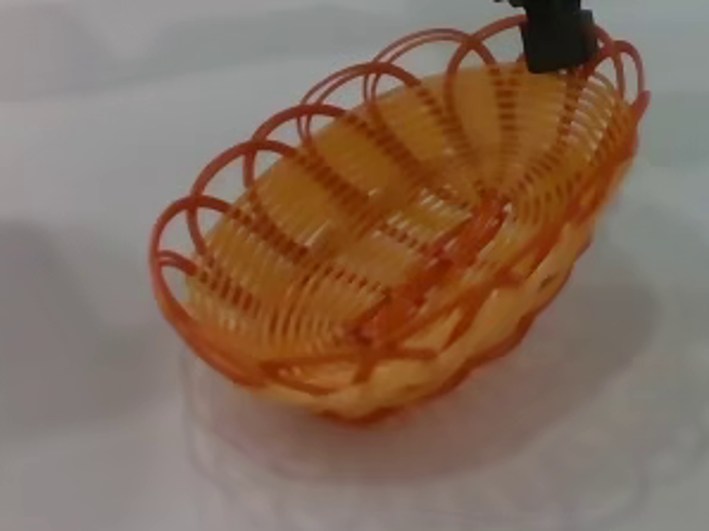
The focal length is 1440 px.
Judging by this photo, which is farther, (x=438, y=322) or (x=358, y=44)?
(x=358, y=44)

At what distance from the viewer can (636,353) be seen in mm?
458

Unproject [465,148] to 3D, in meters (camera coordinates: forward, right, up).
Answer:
(0.501, 0.038, 0.041)

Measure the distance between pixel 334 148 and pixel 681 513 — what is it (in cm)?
17.8

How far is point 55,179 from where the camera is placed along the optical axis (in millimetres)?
552

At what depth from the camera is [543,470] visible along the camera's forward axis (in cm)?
39.9

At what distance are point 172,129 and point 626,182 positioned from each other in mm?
187

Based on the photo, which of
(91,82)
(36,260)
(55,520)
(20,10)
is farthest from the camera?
(20,10)

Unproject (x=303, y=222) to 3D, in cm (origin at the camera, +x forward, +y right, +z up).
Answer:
(48.1, -1.7, 1.4)

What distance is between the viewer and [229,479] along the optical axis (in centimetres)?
39.1

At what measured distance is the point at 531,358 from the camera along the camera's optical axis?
452 mm

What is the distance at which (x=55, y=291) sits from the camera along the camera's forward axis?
47.6cm

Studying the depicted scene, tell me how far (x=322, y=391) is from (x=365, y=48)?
0.350 meters

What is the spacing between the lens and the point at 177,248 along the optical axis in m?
0.496

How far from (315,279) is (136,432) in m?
0.084

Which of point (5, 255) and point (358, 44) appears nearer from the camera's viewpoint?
point (5, 255)

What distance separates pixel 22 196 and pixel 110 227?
40 mm

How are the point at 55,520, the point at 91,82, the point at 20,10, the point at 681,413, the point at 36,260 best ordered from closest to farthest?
the point at 55,520 → the point at 681,413 → the point at 36,260 → the point at 91,82 → the point at 20,10

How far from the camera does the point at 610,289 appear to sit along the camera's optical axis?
1.623ft

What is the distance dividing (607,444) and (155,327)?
0.145m

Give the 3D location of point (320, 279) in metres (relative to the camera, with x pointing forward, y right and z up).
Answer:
(0.466, -0.011, -0.005)

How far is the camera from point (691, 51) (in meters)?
0.730

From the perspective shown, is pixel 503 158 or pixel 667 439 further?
pixel 503 158
